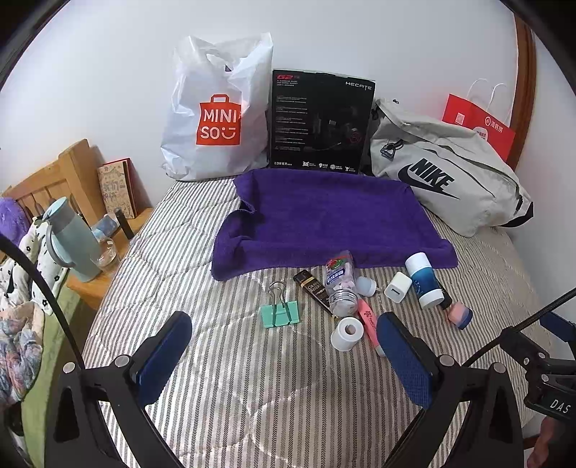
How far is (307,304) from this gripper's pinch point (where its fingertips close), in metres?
0.143

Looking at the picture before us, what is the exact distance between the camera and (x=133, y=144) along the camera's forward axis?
0.530 metres

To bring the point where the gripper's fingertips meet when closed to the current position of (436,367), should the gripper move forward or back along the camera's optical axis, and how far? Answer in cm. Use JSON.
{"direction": "back", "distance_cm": 7.1}

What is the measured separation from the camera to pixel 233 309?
0.850 feet

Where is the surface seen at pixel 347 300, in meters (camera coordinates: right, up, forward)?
(0.068, -0.054, 0.227)

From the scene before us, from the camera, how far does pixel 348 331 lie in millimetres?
222

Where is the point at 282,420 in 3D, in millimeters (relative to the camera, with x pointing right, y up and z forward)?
(-2, -167, 170)

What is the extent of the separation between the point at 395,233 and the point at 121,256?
699mm

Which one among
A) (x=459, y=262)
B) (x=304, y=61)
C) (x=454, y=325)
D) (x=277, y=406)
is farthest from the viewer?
(x=304, y=61)

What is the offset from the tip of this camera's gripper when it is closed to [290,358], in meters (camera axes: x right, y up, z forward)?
(0.006, -0.082, 0.087)

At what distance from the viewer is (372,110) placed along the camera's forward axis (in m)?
0.405

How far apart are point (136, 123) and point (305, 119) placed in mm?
518

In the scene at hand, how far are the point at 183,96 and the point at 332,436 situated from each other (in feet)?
1.902

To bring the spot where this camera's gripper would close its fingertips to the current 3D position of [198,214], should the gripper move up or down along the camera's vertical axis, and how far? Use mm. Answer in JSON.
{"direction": "up", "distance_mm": 100}

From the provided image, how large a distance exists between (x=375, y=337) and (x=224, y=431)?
7.52 inches

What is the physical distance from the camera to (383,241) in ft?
1.113

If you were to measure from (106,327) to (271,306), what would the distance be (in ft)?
0.777

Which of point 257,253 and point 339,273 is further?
point 257,253

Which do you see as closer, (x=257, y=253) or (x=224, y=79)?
(x=257, y=253)

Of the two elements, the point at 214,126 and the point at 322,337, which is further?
the point at 214,126

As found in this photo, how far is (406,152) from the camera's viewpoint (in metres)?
0.394

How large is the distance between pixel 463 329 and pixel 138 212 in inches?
37.01

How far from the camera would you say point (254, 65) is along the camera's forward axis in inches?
12.26

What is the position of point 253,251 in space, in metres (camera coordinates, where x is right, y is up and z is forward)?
(-0.040, -0.002, 0.285)

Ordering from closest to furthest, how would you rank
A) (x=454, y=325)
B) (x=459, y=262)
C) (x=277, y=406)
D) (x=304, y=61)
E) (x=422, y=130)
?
1. (x=277, y=406)
2. (x=454, y=325)
3. (x=459, y=262)
4. (x=422, y=130)
5. (x=304, y=61)

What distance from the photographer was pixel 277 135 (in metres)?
0.438

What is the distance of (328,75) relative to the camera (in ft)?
1.084
